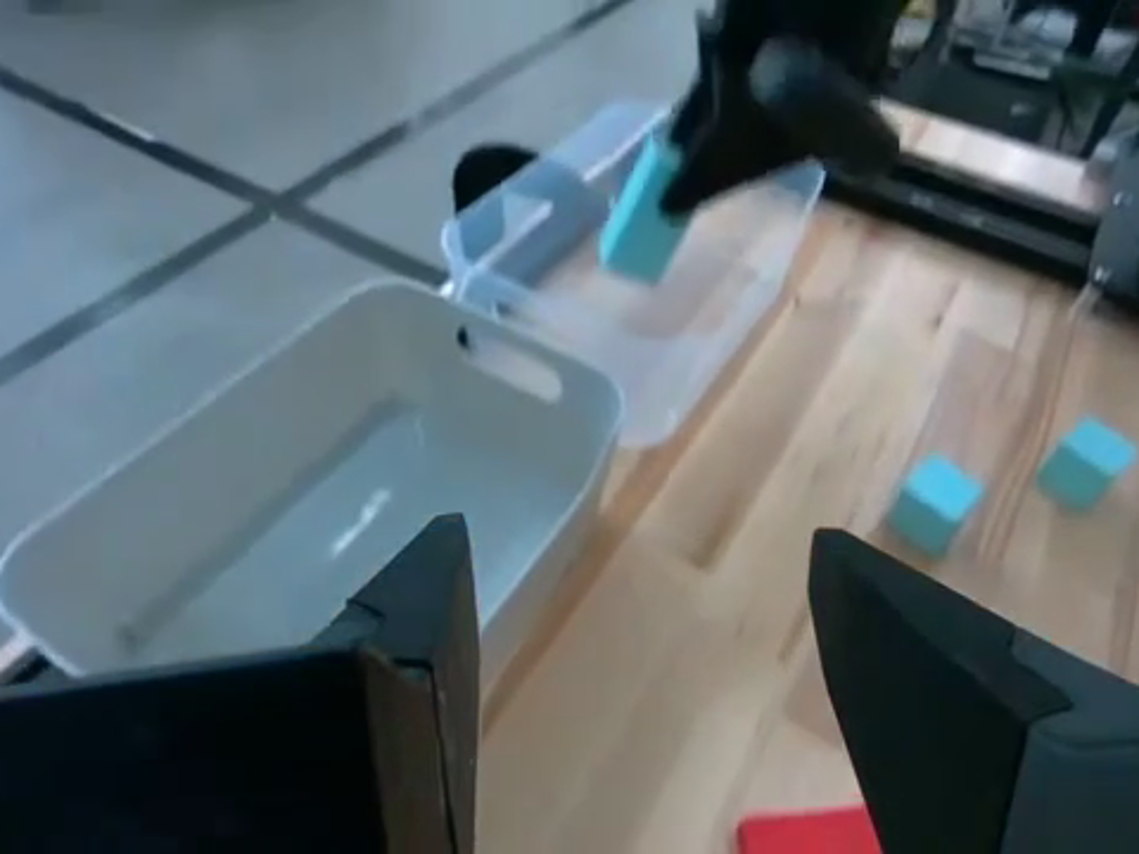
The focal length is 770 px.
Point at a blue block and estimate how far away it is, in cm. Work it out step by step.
Location: (936, 499)
Edges: (909, 542), (955, 468)
Size in pixels = sqrt((955 - 909)**2 + (542 - 468)**2) = 87 px
Actual size ~ 4.1 cm
Depth = focal length * actual size / size in pixels = 770 * 4.1 / 87 = 36.3 cm
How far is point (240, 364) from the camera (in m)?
1.560
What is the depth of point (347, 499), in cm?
35.4
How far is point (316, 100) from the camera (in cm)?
227.1
